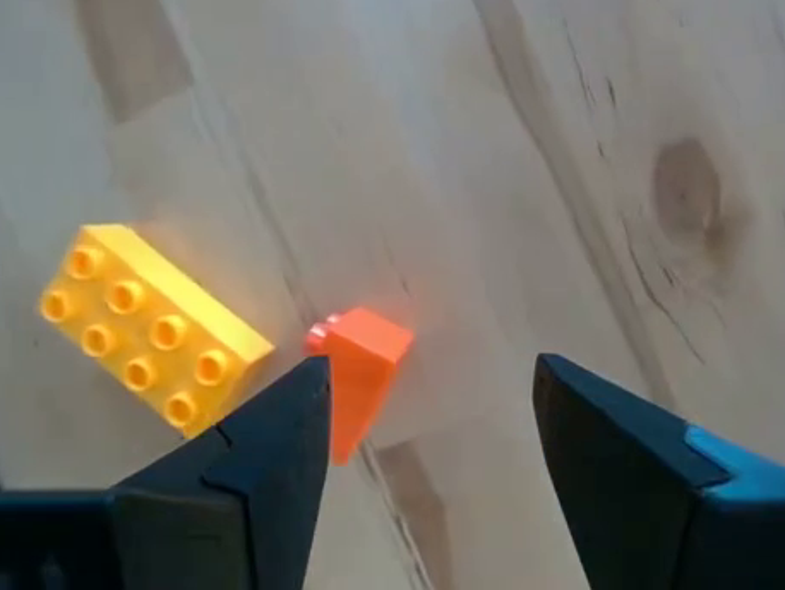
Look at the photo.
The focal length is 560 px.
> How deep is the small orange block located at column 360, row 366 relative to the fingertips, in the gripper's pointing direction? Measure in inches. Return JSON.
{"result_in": 1.1}
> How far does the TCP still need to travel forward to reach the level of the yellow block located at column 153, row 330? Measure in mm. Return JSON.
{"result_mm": 47}
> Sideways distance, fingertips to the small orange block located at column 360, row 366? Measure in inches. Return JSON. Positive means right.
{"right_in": -0.7}
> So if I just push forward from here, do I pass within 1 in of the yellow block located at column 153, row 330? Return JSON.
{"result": false}
